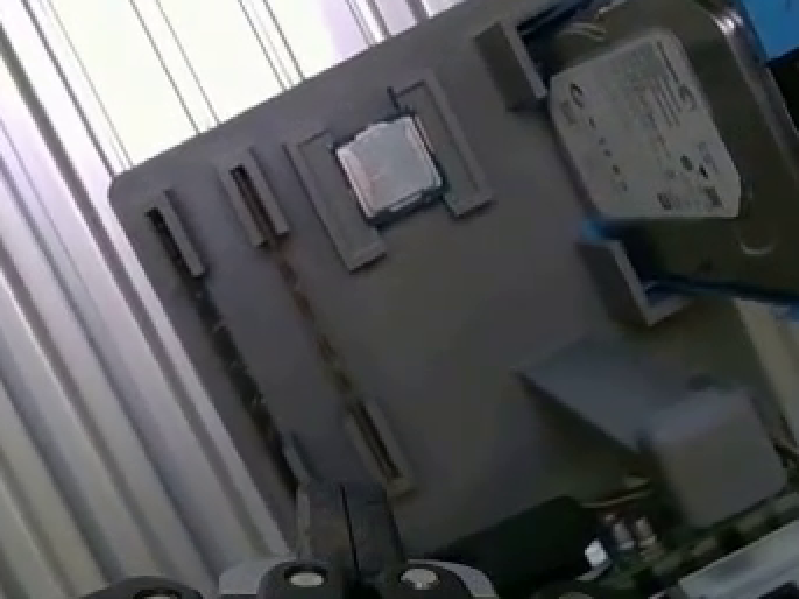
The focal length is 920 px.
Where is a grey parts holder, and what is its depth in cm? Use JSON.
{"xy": [355, 339], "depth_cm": 37.2}
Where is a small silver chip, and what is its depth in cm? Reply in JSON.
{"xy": [385, 159], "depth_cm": 35.8}
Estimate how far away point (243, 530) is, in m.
0.38
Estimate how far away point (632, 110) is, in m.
0.29
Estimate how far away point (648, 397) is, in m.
0.27
